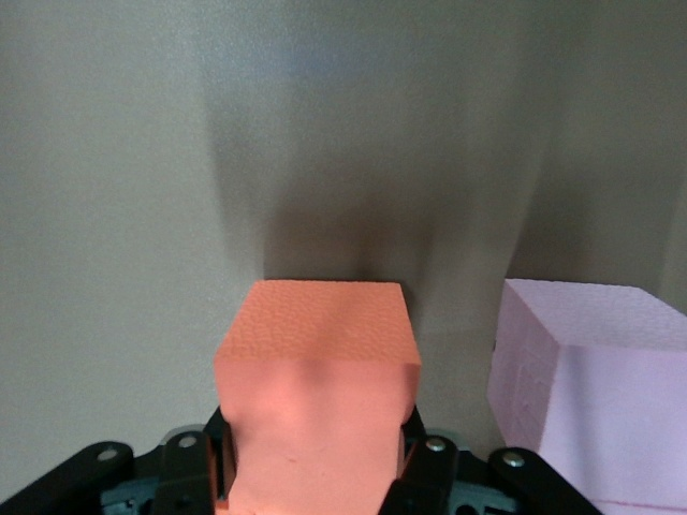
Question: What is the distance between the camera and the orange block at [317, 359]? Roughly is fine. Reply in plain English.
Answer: The orange block at [317, 359] lies at roughly 0.12 m from the camera.

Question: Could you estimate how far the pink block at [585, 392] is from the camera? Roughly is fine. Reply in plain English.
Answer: Looking through the camera, the pink block at [585, 392] is about 0.13 m away.

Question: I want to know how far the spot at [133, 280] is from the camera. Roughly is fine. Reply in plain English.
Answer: In camera coordinates, the spot at [133, 280] has a depth of 0.18 m.

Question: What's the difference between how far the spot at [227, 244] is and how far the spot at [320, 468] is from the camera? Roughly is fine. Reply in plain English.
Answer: The distance from the camera to the spot at [227, 244] exceeds that to the spot at [320, 468] by 0.05 m.

